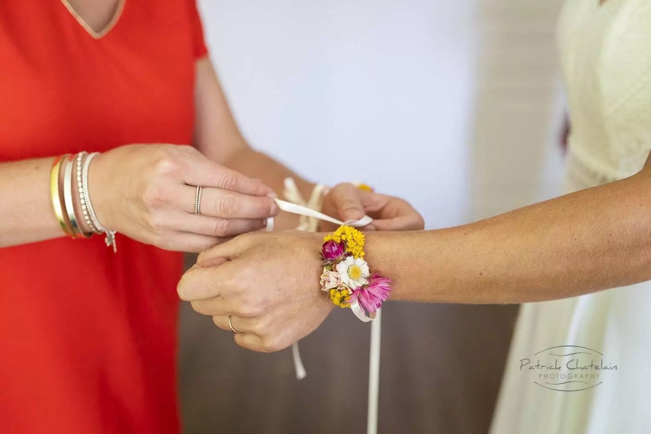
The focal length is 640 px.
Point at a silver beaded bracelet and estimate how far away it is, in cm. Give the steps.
Location: (88, 205)
Opposite edges: (78, 160), (113, 251)
Apparent span = sqrt((113 - 78)^2 + (251 - 160)^2) = 97 px
Physical span: about 7.0 cm
Depth = focal length * physical span / apparent span = 640 * 7.0 / 97 = 46.2 cm
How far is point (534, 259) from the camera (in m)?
0.431
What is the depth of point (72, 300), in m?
0.508
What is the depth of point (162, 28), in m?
0.570
